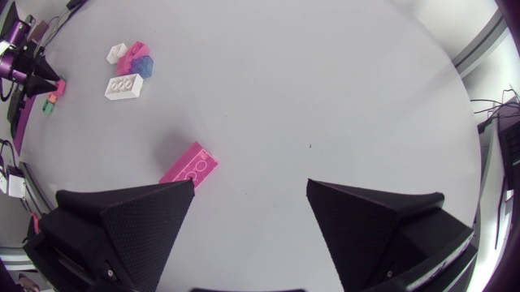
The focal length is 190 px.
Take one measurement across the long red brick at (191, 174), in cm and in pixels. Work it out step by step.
Real size: about 3.6 cm
Edge pixels: (176, 160), (201, 183)
Apparent size = sqrt((201 - 176)^2 + (183 - 160)^2) = 34 px
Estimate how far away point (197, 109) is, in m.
0.23
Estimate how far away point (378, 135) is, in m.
0.21
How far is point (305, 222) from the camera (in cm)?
18.8
